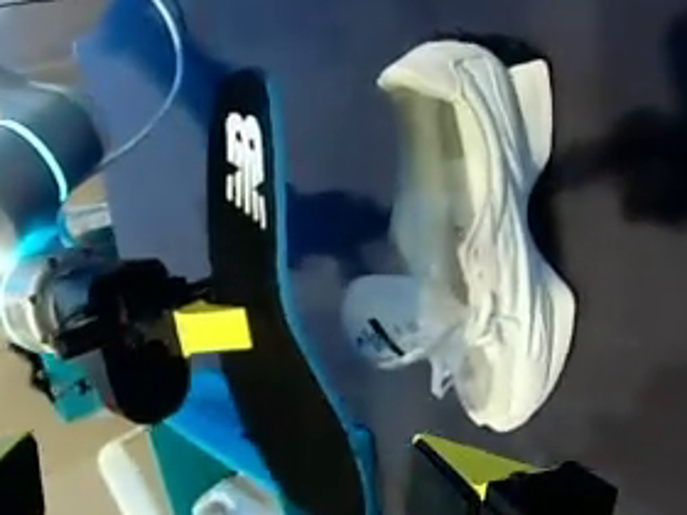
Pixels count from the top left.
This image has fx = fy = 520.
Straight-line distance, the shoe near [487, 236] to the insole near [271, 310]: 13.7 centimetres.
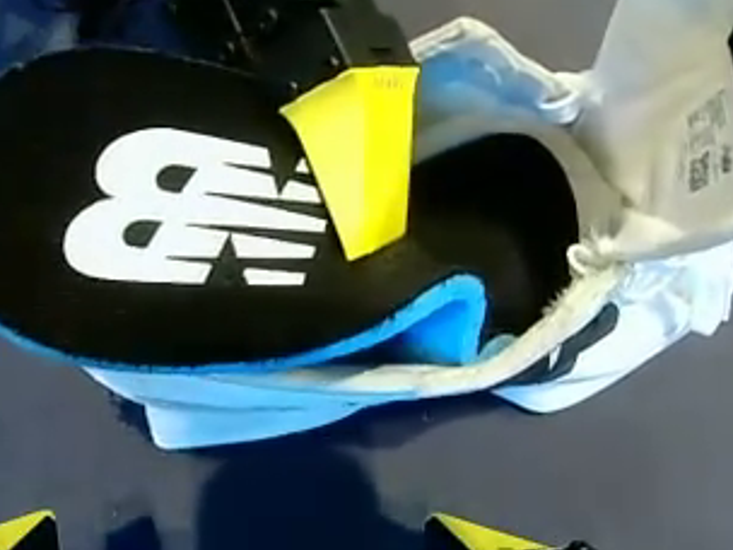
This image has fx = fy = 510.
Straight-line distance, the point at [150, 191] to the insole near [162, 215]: 0.4 centimetres.
